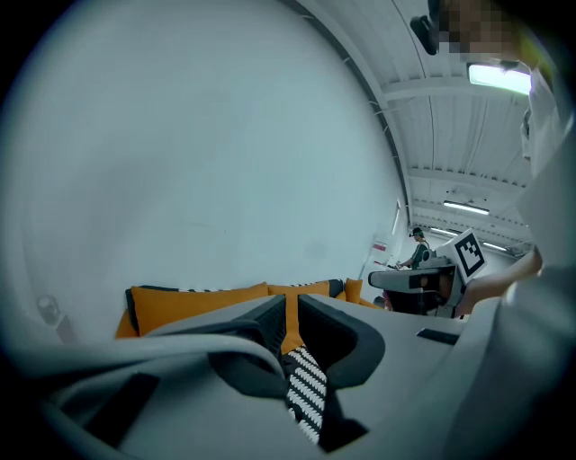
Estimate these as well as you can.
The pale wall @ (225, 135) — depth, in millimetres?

445 millimeters

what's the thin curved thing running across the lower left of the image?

a pale cable or tube

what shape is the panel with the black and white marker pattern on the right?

square

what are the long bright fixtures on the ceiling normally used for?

lighting the room

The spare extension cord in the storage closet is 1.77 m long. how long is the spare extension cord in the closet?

1.77 m

